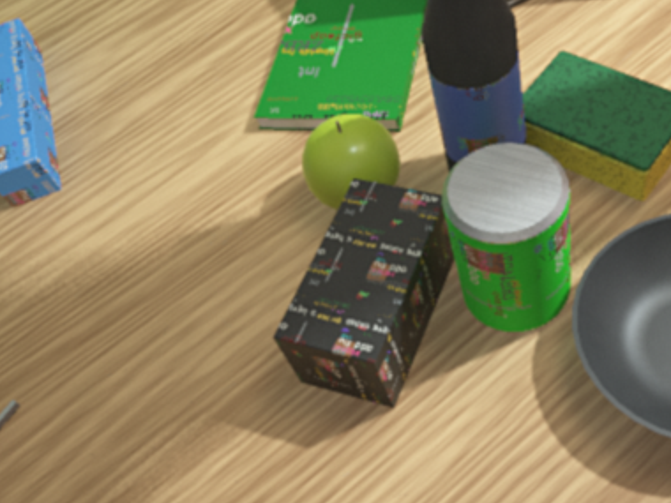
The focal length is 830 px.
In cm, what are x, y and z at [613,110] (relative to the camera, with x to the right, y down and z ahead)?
(19.9, -10.2, 57.7)

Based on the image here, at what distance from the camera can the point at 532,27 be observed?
2.307ft

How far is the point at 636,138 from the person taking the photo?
0.56 metres

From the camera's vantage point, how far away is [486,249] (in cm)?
46.4

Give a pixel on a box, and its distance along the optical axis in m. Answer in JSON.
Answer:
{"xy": [16, 115], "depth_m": 0.727}

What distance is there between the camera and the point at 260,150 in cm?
69.3

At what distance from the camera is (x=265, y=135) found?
70.2 centimetres

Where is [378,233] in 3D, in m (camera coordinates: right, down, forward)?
(0.029, -0.011, 0.533)

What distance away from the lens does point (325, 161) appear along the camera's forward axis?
23.04 inches

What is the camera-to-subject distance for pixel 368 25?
2.397 feet

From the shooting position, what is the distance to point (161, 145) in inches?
28.48
